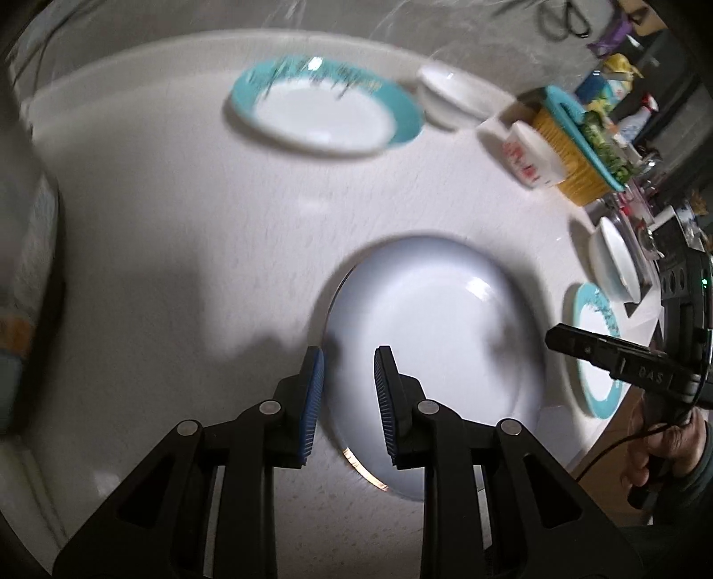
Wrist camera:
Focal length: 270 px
Depth to the pale grey plate @ 437,321, please. Report lengths in inches. Roughly is fine.
8 in

Find which of the teal-rimmed plate @ 321,116 and the spot at 183,150 lies farther from the camera.
the teal-rimmed plate @ 321,116

Estimate the camera's range to the spot at 259,218. Report lengths in inches. Roughly is fine.
9 in

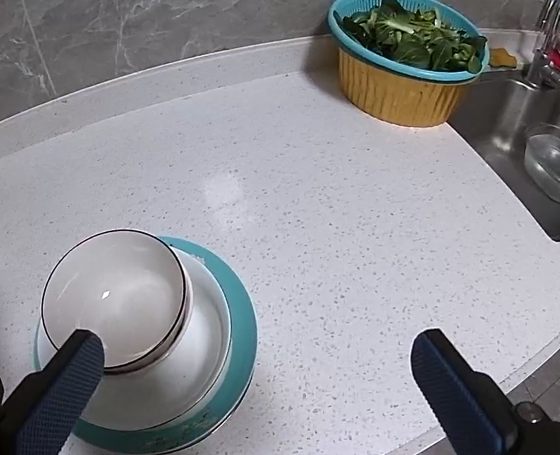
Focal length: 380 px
Depth to the teal plate @ 239,351, please. Report lengths in inches. Roughly is fine.
12 in

Find which of the wider white dish @ 194,363 and the white counter @ 345,241 lies farther from the camera.
the white counter

Estimate the camera's range to the spot at 420,71. Report lengths in inches. Roughly is fine.
19 in

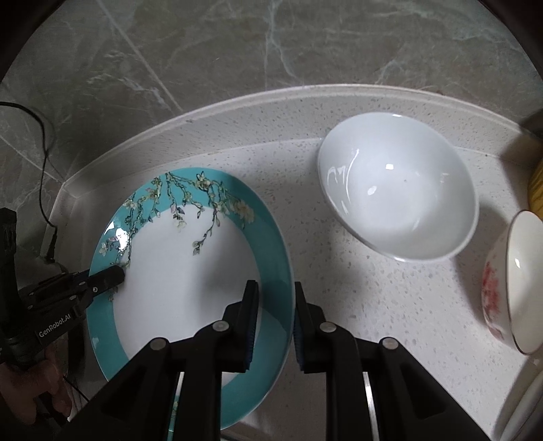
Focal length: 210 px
Depth to the white bowl @ 397,193, please. Report lengths in inches. Roughly is fine.
7 in

Estimate the camera's range to the spot at 390,243. Report lengths in inches. Roughly is fine.
6 in

